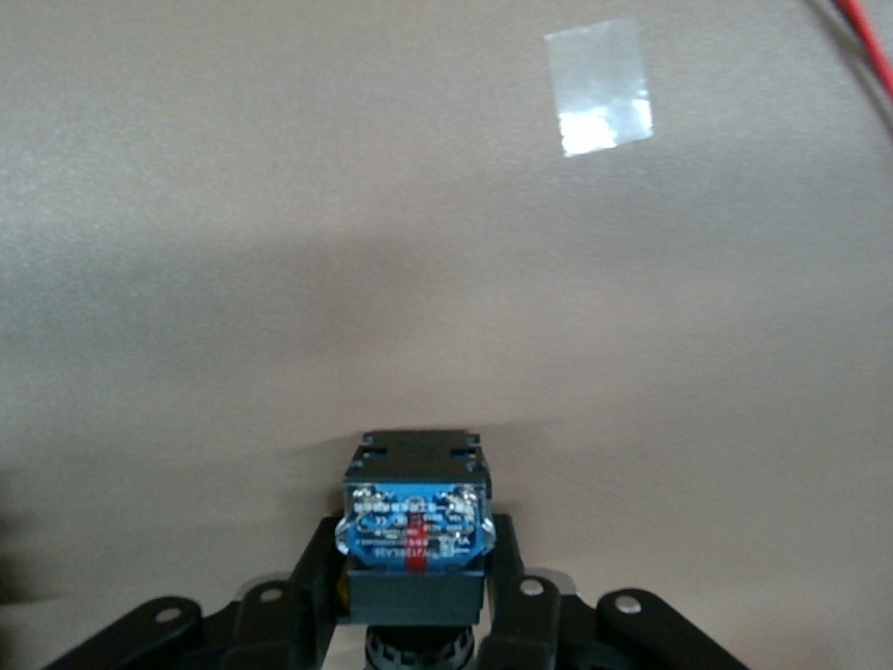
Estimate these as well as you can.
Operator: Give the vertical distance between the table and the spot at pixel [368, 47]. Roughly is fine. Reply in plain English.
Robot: It's 0cm up.
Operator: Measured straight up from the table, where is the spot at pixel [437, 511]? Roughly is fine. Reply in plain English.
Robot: Its height is 3cm.
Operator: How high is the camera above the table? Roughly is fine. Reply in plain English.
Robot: It's 14cm up.
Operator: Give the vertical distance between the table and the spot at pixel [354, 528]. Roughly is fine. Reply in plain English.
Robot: Its height is 3cm.
